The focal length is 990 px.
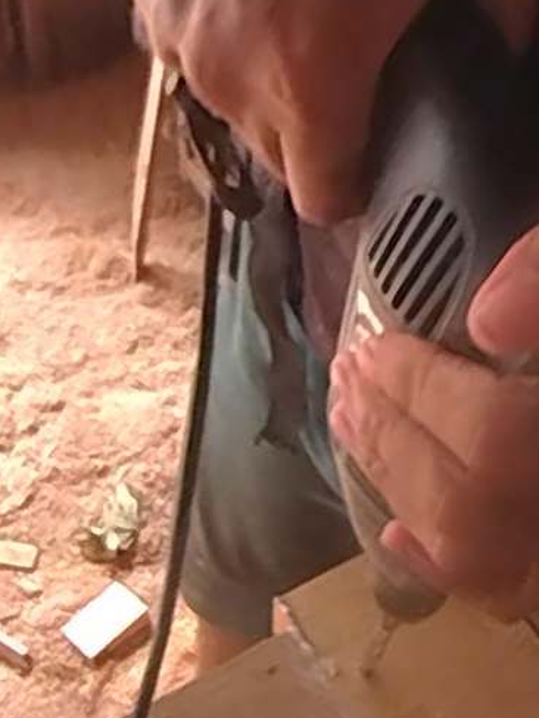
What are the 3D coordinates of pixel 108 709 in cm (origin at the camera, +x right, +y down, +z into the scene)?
(-19.5, 42.4, 115.1)

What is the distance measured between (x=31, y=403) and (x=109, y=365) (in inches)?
5.65

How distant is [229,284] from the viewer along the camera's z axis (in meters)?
0.613

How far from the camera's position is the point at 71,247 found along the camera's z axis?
5.710 ft

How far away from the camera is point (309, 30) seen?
0.240m

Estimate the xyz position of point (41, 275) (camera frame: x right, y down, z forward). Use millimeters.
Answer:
(-388, -140, 1697)

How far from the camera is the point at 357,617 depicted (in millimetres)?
488

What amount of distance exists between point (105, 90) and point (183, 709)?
5.457 feet

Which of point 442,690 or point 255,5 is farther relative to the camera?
point 442,690

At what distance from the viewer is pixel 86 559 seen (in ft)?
4.310

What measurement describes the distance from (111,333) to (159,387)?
134 millimetres

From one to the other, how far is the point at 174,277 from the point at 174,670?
722 mm

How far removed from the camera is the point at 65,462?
1.447 meters

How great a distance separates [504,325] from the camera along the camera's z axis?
0.733 ft

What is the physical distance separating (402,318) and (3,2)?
182.6 cm

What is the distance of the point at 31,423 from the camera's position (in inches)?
58.86

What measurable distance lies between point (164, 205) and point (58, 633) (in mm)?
853

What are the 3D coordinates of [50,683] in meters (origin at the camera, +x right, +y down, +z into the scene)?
(-0.272, 0.403, 1.186)

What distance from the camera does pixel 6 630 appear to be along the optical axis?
4.057 feet
